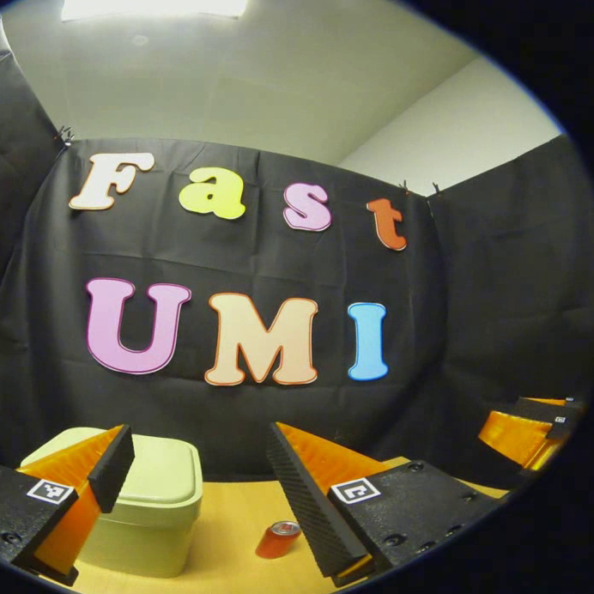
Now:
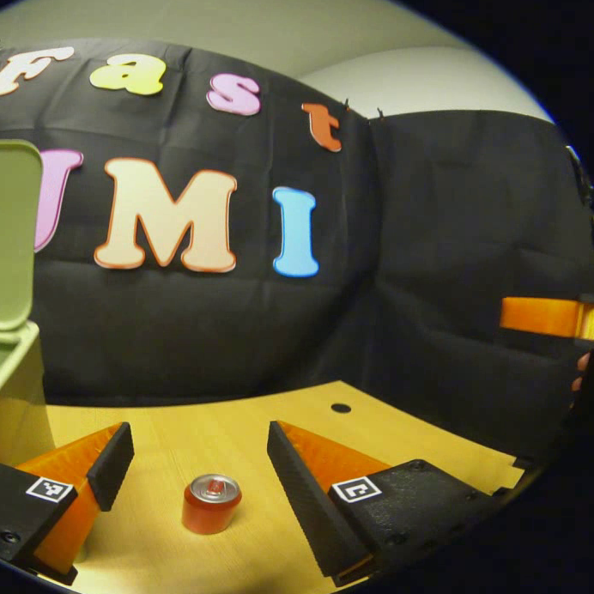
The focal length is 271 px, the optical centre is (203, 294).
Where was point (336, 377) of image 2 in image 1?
[397, 454]
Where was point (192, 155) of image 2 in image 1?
[279, 284]
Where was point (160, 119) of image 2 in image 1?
[249, 246]
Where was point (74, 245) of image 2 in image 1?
[187, 367]
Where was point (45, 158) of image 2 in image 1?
[158, 293]
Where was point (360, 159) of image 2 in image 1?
[423, 248]
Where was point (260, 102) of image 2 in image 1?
[330, 213]
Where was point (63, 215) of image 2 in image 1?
[178, 344]
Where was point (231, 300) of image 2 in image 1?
[313, 404]
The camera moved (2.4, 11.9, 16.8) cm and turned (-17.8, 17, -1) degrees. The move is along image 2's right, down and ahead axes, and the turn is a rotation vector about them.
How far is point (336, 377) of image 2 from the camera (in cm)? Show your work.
Same point in image 1: (397, 454)
Lens distortion: too large to triangulate
Estimated depth ≈ 81.6 cm
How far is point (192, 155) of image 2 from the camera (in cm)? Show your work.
Same point in image 1: (279, 284)
Lens distortion: too large to triangulate
Estimated depth ≈ 61.9 cm
